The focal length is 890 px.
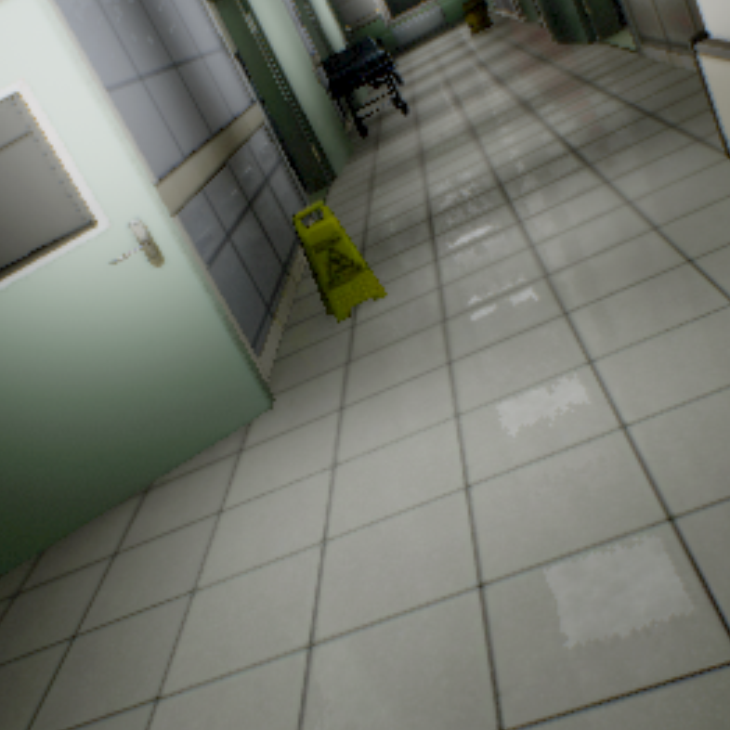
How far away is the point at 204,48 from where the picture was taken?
6447 mm

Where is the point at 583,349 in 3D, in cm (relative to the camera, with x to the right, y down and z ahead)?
(78, -6, 328)

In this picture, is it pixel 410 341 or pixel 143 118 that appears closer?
pixel 410 341

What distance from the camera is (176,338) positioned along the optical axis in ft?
12.8

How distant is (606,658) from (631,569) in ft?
0.91

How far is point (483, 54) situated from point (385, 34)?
820 centimetres

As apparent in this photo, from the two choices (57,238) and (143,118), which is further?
(143,118)

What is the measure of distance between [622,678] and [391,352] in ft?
7.91

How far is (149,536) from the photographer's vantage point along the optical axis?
3.57 metres

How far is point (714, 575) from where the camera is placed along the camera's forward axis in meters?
2.02

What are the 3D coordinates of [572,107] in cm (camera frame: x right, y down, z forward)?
(158, -199, 702)

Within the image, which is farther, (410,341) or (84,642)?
(410,341)

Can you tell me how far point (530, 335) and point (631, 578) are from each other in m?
1.59

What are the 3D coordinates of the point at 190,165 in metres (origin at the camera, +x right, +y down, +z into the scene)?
(-0.96, -1.08, 4.78)

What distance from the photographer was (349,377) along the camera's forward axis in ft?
13.5

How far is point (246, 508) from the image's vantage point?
3.39 m

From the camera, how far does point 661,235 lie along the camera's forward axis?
3.89 meters

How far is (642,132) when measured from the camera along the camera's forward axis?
17.9 feet

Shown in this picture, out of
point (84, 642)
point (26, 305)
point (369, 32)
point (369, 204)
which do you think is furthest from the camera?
point (369, 32)

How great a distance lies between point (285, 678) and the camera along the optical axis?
2366 mm

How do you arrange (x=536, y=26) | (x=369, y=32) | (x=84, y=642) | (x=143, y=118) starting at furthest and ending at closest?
(x=369, y=32) → (x=536, y=26) → (x=143, y=118) → (x=84, y=642)

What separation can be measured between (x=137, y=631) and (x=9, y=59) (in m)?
2.26

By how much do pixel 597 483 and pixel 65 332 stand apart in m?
2.32
